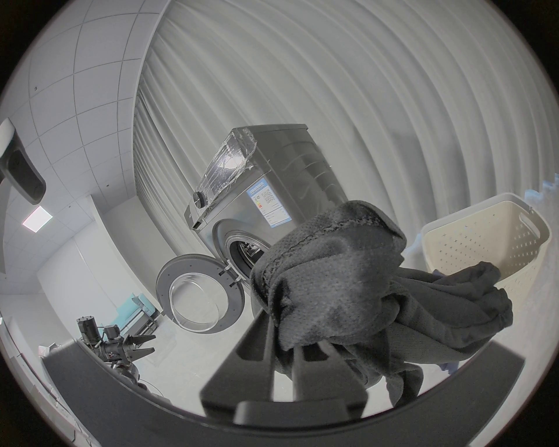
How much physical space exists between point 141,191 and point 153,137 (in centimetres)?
234.4

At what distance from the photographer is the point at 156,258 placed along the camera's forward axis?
10.476 feet

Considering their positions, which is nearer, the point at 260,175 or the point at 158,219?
the point at 260,175

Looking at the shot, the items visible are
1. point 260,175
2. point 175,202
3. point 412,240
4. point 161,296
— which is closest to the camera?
point 260,175

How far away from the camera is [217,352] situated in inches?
33.12

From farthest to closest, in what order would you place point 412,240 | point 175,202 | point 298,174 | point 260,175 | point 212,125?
point 175,202, point 212,125, point 412,240, point 298,174, point 260,175

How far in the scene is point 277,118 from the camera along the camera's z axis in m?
0.72

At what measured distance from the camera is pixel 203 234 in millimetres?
650

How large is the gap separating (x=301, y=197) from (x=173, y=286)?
71.5cm

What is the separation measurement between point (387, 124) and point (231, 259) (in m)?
0.94

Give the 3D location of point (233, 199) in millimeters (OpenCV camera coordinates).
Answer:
(-124, -64, 392)

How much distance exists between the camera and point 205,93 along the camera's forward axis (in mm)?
781

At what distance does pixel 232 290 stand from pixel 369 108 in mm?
1078

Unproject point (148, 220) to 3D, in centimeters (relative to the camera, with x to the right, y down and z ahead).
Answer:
(-361.3, -7.0, 334.8)

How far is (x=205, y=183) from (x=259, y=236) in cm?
23.1

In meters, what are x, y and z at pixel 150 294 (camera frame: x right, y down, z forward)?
(-2.660, 1.481, 2.342)

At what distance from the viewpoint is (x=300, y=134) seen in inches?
19.03

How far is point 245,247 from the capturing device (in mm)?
722

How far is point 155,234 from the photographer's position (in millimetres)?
3354

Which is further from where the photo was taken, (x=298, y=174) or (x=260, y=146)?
(x=298, y=174)

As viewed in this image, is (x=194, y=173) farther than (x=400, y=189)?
Yes

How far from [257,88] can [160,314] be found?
4.01 metres

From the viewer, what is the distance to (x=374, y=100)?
0.50 meters
